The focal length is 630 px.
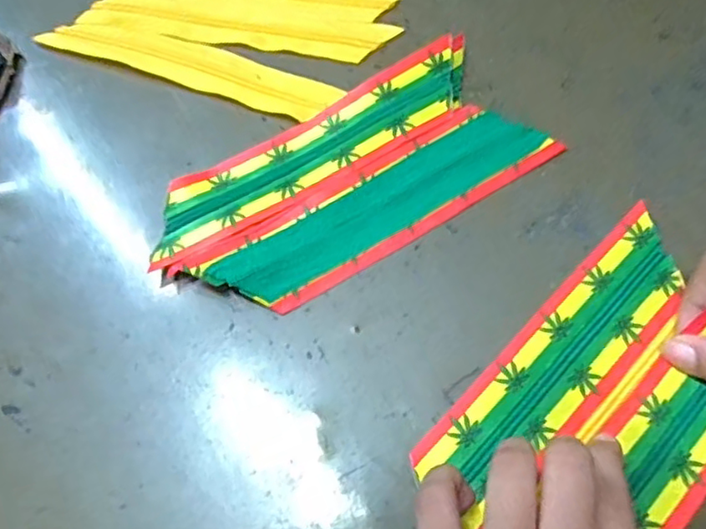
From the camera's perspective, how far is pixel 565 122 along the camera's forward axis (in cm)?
34.1

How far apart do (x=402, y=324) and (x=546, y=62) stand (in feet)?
0.587

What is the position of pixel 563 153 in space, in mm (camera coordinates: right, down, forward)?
(112, -59, 331)

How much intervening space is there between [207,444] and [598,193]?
22.7 centimetres

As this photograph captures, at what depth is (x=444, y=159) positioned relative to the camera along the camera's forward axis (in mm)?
321

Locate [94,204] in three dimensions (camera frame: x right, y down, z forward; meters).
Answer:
(-0.133, -0.031, 0.323)

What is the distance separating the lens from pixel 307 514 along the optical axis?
0.261 m

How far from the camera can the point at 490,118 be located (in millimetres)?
327

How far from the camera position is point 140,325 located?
29.7cm

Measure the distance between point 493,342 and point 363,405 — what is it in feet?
0.219

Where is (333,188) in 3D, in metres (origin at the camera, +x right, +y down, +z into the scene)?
(-0.010, -0.038, 0.316)

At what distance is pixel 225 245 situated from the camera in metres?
0.302

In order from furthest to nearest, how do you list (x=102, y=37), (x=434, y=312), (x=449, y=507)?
(x=102, y=37) → (x=434, y=312) → (x=449, y=507)

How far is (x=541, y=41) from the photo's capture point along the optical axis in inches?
14.34

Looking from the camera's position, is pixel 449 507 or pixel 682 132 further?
pixel 682 132

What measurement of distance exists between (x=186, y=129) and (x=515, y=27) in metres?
0.201

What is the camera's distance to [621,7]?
0.373 metres

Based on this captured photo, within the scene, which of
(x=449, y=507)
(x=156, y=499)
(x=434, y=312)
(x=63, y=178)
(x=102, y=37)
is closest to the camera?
(x=449, y=507)

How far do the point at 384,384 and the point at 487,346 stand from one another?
51 millimetres

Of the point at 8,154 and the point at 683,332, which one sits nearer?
the point at 683,332

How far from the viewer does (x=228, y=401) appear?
281 mm

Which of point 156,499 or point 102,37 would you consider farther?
point 102,37

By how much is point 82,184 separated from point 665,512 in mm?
314
